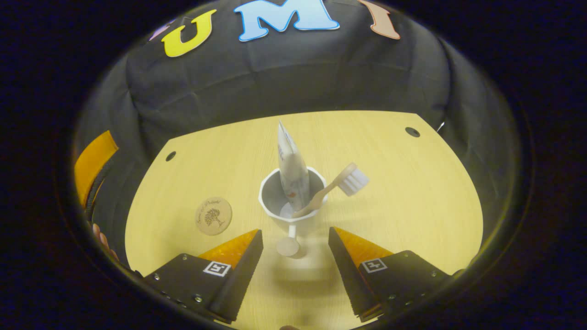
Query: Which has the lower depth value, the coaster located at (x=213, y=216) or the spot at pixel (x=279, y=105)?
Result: coaster located at (x=213, y=216)
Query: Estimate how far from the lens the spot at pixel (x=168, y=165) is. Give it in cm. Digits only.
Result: 38.6
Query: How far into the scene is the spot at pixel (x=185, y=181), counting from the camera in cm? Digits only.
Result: 32.0
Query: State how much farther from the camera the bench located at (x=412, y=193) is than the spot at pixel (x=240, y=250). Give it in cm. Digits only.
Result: 11.5
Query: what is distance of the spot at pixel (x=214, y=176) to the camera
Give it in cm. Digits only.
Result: 31.5
